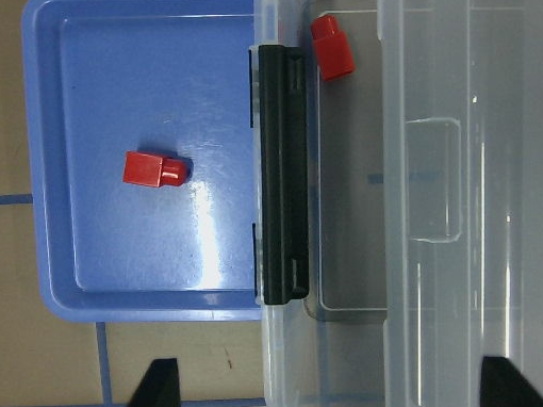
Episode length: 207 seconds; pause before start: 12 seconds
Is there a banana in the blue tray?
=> No, there is no banana in the blue tray.
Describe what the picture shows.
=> Seen from above, a blue tray holding a small red object sits beside a clear container with a dark latch-like piece and another red object, with two dark gripper fingers at the bottom edge.
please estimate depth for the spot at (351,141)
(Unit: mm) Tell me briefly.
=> Estimated at 497 mm.
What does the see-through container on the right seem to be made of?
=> Clear plastic
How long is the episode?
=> 207 seconds
